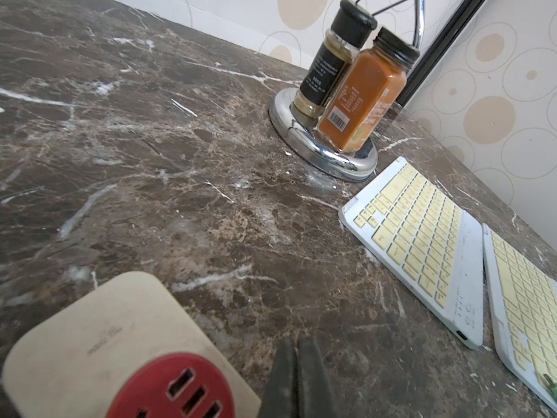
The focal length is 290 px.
Input: Verify: width of the orange spice jar at (362, 100) > 2.1 cm?
Output: Yes
Input: how far away is the orange spice jar at (362, 100) from the green plug at (553, 383)
Output: ~27.3 cm
Input: Report the depth value at the dark-labelled jar at (324, 69).
Output: Close to 29.1 cm.
